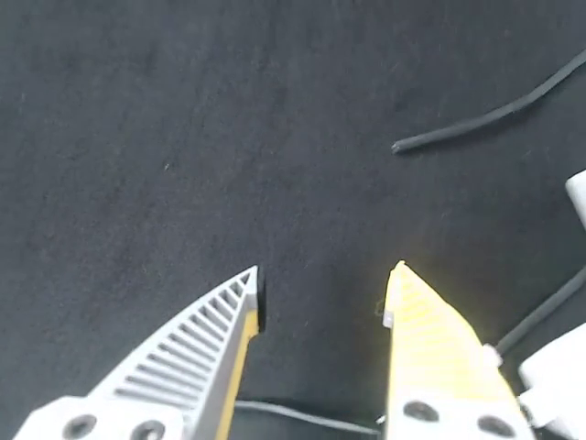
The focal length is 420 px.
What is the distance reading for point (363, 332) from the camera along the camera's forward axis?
0.17 metres

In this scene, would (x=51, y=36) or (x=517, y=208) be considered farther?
(x=51, y=36)

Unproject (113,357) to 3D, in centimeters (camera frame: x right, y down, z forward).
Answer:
(-7.0, 5.8, 17.1)

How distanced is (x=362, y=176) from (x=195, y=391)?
12.2 centimetres

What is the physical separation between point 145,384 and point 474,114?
0.17 m

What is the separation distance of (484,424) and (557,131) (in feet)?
0.50

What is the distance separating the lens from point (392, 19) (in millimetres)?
193

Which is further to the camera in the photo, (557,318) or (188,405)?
(557,318)

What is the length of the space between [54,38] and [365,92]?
15.1 centimetres

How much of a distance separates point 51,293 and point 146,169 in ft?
0.22

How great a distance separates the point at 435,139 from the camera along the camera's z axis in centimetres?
18.1

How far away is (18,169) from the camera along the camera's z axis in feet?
0.62

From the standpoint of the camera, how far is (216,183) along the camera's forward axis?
7.20 inches

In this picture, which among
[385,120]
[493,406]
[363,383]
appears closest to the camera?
[493,406]

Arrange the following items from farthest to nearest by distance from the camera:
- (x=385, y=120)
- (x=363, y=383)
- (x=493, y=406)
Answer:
(x=385, y=120) → (x=363, y=383) → (x=493, y=406)

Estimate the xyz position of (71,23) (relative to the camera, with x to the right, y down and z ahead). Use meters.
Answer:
(-0.102, -0.092, 0.202)

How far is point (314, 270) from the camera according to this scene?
0.17m

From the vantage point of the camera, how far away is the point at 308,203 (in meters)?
0.18

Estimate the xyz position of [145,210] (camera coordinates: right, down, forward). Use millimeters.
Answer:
(-60, -2, 183)

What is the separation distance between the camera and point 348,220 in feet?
0.58

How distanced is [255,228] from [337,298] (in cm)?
4.5

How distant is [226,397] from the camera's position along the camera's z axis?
0.309 feet

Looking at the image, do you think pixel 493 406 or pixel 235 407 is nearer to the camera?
pixel 493 406
